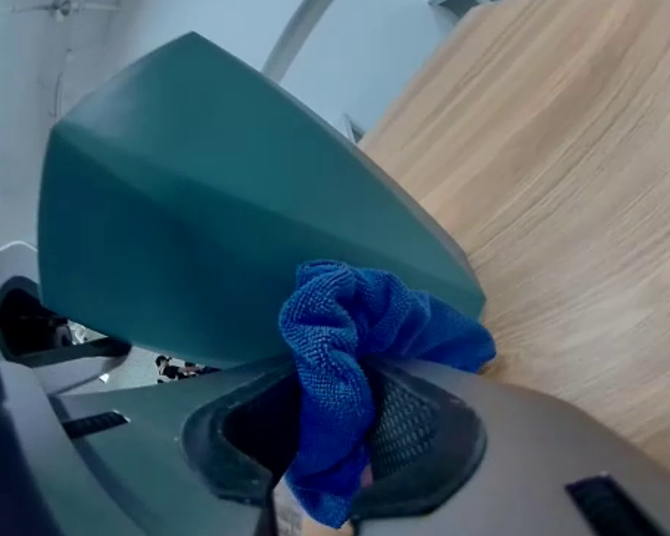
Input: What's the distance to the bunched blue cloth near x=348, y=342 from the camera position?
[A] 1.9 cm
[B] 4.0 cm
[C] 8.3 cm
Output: [C]
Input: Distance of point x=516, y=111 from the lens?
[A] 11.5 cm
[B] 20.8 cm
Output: [B]
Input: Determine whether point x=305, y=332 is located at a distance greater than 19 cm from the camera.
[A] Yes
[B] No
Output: [B]
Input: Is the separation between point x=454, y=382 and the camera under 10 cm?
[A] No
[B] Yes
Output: [B]
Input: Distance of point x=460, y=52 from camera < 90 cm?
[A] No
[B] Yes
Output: [B]
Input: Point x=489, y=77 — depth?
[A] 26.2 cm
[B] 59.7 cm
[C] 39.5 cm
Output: [A]
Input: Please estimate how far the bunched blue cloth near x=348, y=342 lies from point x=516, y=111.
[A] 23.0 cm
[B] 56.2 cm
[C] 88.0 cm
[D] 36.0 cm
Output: [D]
